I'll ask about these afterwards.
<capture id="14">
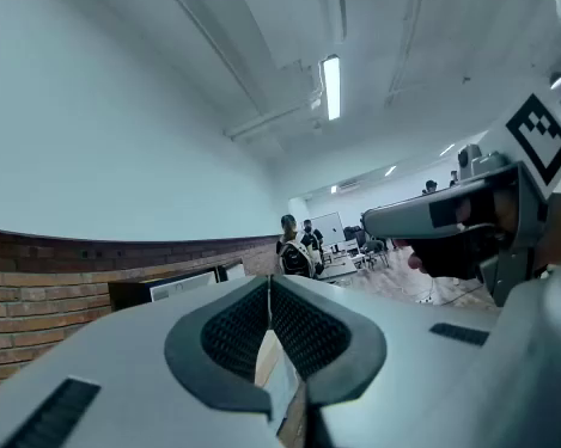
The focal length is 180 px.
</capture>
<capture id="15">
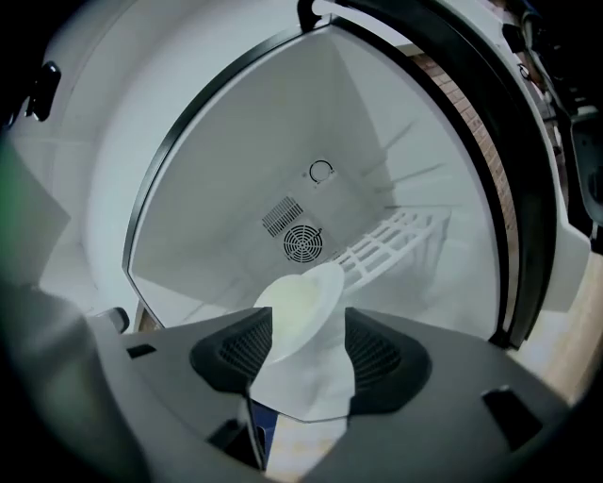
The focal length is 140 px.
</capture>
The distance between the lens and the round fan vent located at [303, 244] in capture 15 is 1.0ft.
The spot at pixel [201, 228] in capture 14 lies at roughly 4.3ft from the camera.
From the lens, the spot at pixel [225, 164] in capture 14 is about 6.2ft away.
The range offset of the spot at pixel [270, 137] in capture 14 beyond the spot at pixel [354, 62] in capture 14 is 3.5ft.
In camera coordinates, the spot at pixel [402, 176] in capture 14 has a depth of 14.7ft.
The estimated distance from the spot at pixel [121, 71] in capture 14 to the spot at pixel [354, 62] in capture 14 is 8.7ft.
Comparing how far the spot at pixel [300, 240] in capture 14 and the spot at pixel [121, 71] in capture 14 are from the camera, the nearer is the spot at pixel [121, 71] in capture 14.
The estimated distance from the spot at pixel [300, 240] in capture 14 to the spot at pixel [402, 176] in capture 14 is 14.2ft.
